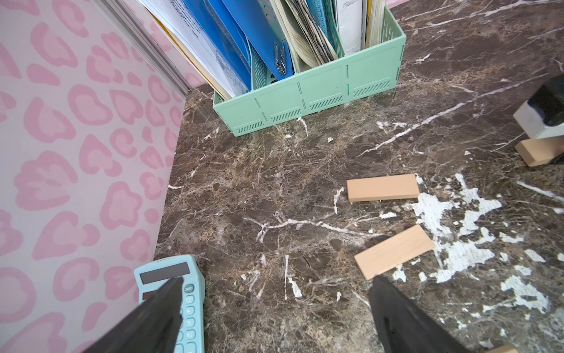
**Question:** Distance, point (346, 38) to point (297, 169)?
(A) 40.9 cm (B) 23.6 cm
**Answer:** B

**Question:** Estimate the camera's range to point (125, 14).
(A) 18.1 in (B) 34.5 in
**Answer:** A

